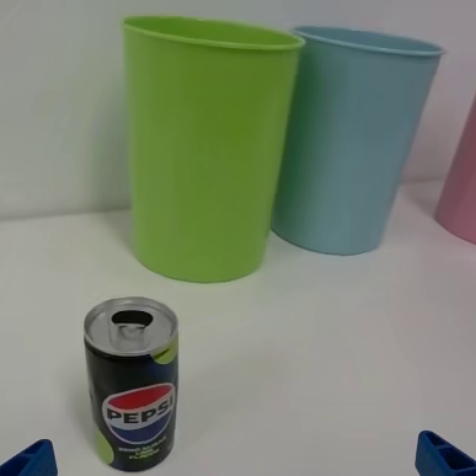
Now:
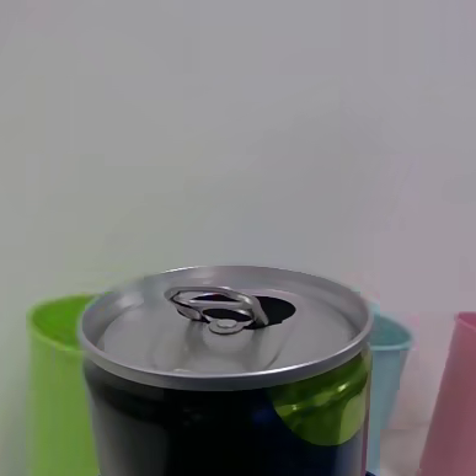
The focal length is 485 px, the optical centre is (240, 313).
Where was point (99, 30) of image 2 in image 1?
out of view
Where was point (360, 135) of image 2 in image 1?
out of view
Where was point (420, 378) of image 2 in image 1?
[450, 122]
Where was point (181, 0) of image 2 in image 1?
out of view
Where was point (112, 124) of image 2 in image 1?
out of view
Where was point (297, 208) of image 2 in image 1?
out of view
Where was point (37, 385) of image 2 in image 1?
[138, 74]
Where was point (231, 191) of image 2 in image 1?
out of view
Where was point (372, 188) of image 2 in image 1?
out of view
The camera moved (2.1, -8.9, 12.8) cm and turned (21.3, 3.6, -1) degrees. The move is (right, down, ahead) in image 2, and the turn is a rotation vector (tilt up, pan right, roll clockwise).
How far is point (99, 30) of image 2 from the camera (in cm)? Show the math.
Match in image 1: out of view, so can't triangulate
Depth ≈ 39.9 cm
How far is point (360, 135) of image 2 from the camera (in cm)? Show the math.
Match in image 1: out of view, so can't triangulate
Depth ≈ 53.3 cm
